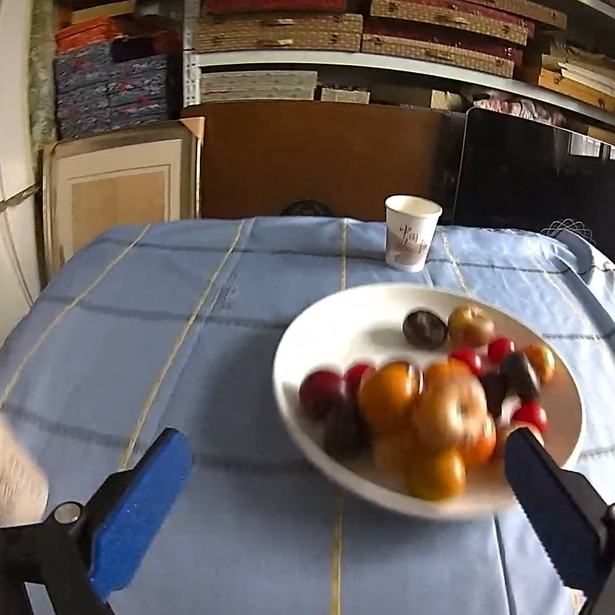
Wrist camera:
Suppose a camera move to centre the paper cup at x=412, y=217 is too large. Which side of centre will the paper cup end up on, right or left?
left

Is the paper cup more or less of a hazard to an arm working on the right side of the view than to one on the left?
more

